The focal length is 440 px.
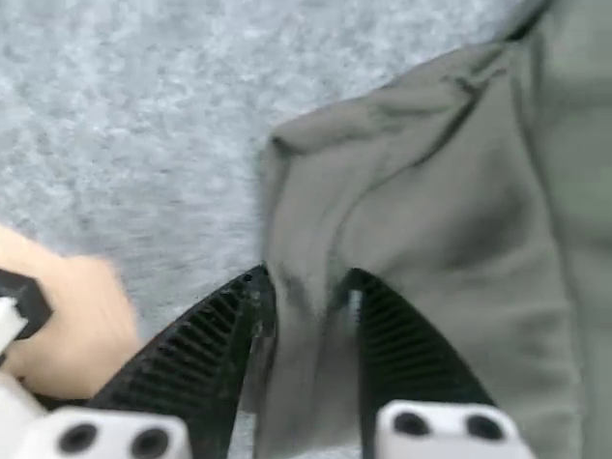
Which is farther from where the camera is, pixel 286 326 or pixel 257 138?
pixel 286 326

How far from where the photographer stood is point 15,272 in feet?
0.405

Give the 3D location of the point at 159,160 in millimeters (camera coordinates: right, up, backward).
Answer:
(-35, 16, -104)

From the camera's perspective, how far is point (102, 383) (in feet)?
0.480

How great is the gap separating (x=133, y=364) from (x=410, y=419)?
55 millimetres

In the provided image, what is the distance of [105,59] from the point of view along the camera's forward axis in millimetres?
93

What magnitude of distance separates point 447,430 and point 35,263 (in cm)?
11.2

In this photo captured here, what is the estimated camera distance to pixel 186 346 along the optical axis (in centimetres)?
9.7

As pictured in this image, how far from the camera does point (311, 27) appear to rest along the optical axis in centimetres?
8.9

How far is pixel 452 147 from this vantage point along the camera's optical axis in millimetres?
103

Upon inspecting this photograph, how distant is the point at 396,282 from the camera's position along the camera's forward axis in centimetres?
12.0

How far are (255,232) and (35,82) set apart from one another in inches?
2.35

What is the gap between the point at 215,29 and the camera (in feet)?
0.294

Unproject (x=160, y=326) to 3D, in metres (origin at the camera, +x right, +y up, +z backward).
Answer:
(-0.043, -0.029, -0.130)

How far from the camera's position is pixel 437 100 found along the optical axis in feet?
0.312

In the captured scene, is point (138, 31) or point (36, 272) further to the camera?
point (36, 272)

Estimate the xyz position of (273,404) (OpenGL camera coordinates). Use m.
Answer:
(-0.010, -0.055, -0.139)

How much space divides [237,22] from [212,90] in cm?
1.5

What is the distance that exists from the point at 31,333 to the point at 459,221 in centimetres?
12.5

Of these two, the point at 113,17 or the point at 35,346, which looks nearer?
the point at 113,17

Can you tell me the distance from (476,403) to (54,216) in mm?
107
